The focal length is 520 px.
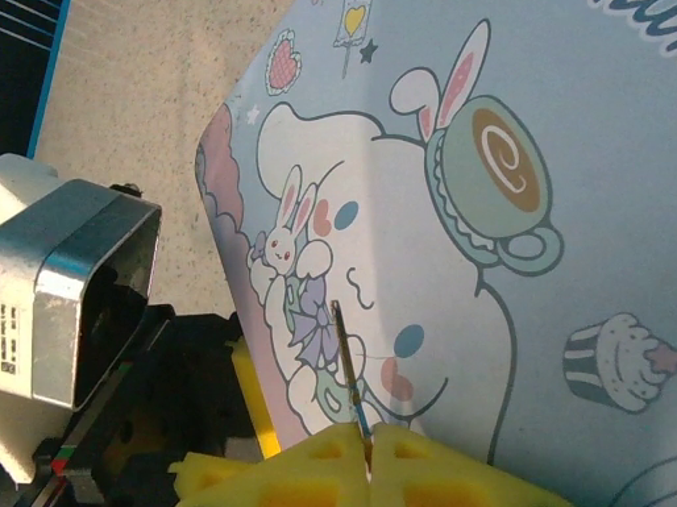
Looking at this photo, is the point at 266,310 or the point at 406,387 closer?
the point at 406,387

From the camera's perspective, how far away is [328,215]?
125 mm

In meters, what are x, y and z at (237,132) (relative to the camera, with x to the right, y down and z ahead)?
(-0.032, -0.038, 0.165)

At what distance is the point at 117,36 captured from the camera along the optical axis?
18.98 inches

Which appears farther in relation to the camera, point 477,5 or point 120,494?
point 120,494

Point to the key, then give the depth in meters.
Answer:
[352, 382], 0.110 meters

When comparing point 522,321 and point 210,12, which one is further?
point 210,12

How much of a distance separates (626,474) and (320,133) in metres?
0.099

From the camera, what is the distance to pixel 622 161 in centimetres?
7.9

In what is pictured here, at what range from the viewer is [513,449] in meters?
0.083

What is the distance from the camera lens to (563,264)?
0.082 meters

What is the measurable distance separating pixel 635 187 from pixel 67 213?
0.382ft

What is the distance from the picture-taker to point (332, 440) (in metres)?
0.083

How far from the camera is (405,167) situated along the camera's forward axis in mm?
110

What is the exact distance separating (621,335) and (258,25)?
0.960 ft

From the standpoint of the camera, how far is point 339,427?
89mm

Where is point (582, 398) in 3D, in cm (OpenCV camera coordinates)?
(3.8, 2.2, 7.7)

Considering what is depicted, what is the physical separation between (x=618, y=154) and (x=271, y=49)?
0.112 metres
